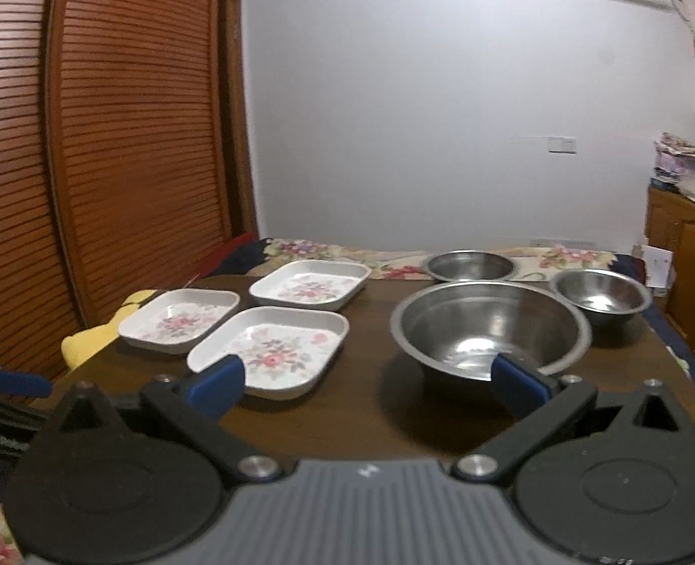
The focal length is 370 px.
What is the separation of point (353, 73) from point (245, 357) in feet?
6.689

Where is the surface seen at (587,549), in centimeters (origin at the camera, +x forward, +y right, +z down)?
(3.3, 3.2, 3.7)

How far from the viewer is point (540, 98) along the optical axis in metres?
1.681

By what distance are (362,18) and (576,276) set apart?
207.9cm

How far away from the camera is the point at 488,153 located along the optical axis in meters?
1.899

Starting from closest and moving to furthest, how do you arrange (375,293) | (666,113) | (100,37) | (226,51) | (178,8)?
(375,293), (100,37), (178,8), (226,51), (666,113)

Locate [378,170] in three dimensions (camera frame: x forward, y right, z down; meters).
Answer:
(2.134, 0.181, -0.659)

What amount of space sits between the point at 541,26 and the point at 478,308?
2.069 meters

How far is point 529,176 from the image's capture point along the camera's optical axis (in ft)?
6.146

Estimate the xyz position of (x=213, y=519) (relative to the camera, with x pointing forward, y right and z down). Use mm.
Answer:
(45, -20, 35)

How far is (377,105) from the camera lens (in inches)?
78.10

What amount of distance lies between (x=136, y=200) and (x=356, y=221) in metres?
1.516

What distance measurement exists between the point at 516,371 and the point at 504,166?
6.857 feet

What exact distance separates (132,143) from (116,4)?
443mm

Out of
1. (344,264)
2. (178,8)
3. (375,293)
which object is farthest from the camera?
(178,8)

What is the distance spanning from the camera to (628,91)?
1463 millimetres

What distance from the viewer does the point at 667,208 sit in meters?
1.390

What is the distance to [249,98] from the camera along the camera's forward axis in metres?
2.203

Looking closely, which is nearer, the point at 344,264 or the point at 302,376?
the point at 302,376

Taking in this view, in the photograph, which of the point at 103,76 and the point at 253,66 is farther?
the point at 253,66

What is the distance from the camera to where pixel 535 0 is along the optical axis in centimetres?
145.1

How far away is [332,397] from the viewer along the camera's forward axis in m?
0.324
